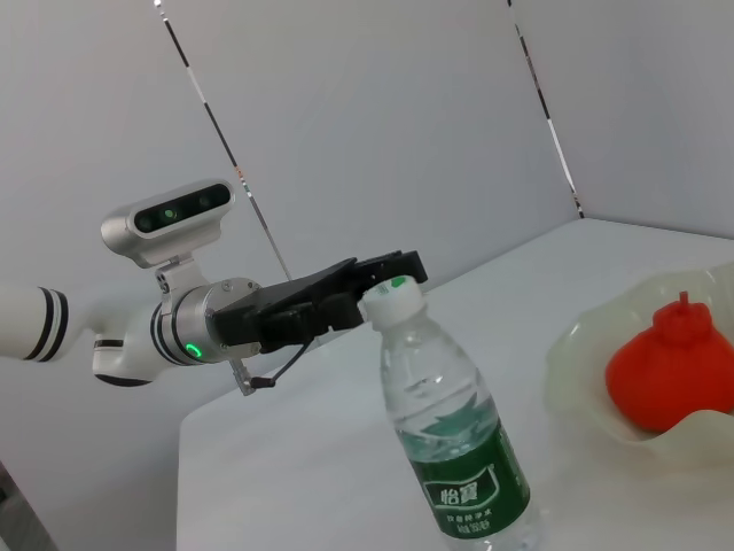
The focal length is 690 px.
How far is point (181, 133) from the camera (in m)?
0.85
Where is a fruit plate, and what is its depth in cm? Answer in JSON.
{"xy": [702, 441], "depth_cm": 39.0}
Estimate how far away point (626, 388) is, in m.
0.47
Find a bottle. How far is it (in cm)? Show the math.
Location: (442, 412)
Edges: (401, 442), (492, 400)
Span in the image = √((492 - 401)² + (442 - 400)²) = 100 px
True span ≈ 5.7 cm
Depth = focal length × true span / span in the image = 690 × 5.7 / 100 = 39.3 cm
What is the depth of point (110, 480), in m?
0.90
